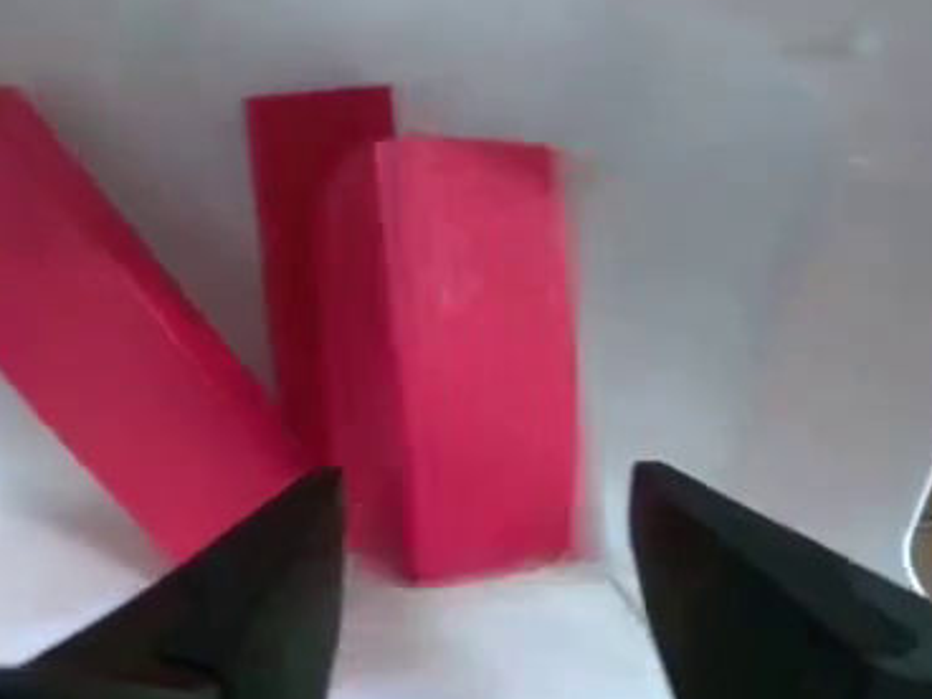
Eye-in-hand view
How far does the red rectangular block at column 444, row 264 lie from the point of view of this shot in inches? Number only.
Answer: 5.2
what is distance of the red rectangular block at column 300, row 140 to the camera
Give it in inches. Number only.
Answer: 5.8
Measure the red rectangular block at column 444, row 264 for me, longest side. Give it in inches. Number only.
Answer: 2.8
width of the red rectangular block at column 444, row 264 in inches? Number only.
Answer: 1.7
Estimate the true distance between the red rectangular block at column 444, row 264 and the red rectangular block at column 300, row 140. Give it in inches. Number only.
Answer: 1.5
